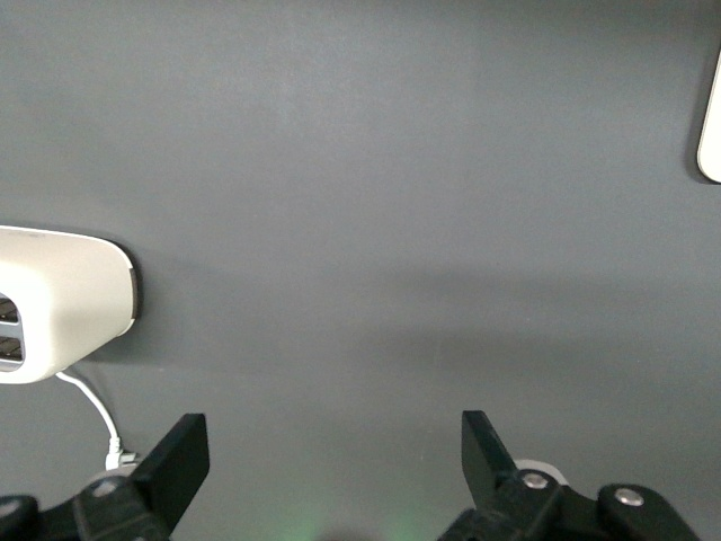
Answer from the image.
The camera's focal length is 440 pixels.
For this image, determine the depth of the spot at <475, 356>. Give it in cm. Answer in a sentence. Its depth is about 57.6 cm.
How far away from the viewer does the spot at <640, 410> sit (cm)? Answer in a sentence. The camera is 58.1 cm from the spot at <640, 410>.
Depth to the spot at <32, 36>, please. Give it in cm. Tell me briefly. Around 50.8 cm.
does the spot at <223, 120> exceed 30 cm in distance from the camera
(Y/N) Y
depth from camera for the spot at <30, 45>
Give it in cm. Tell me briefly. 51.1 cm from the camera.
Compute the depth of the spot at <433, 460> in camera coordinates. Give it in cm. Answer in a sentence. Its depth is about 62.0 cm.
